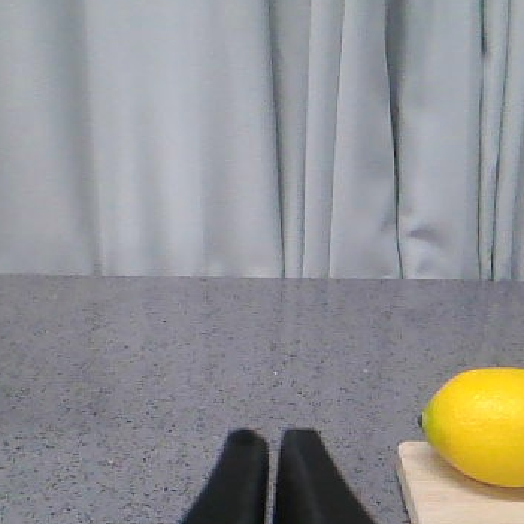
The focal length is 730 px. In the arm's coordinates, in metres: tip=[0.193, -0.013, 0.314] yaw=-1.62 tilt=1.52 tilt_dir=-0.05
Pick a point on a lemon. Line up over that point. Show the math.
Lemon: pixel (506, 424)
Where the gripper would land: below the image
Offset right in the image ≈ 0.139 m
Offset up in the image ≈ 0.237 m
Image right, in the arm's axes = (cos(yaw), sin(yaw)) = (cos(-1.62), sin(-1.62)) = (-0.049, -0.999)
Image up, in the arm's axes = (-sin(yaw), cos(yaw)) = (0.999, -0.049)
Move = offset right · image right + offset up · image up = 0.139 · (-0.049, -0.999) + 0.237 · (0.999, -0.049) = (0.230, -0.150) m
New position = tip + move = (0.193, -0.013) + (0.230, -0.150) = (0.423, -0.163) m
Distance to move = √(0.230² + (-0.150)²) = 0.275 m
Already lined up (within 0.02 m)? 0.275 ≥ 0.02, so no
